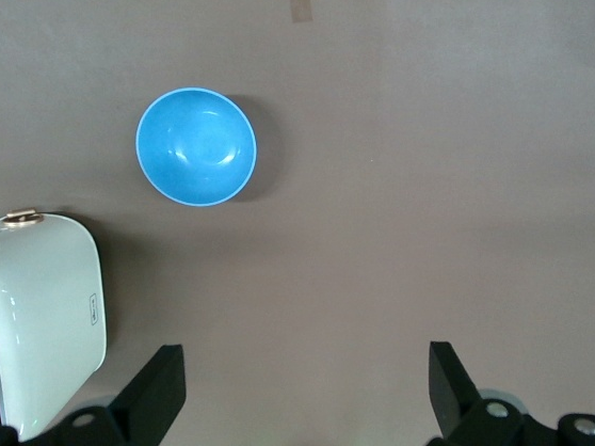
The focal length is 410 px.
Please tell me the depth of the sky-blue bowl at x=195, y=142 as seen from the camera. -> around 50.8 cm
Any idea how wide the sky-blue bowl at x=195, y=142 is? -> around 13.2 cm
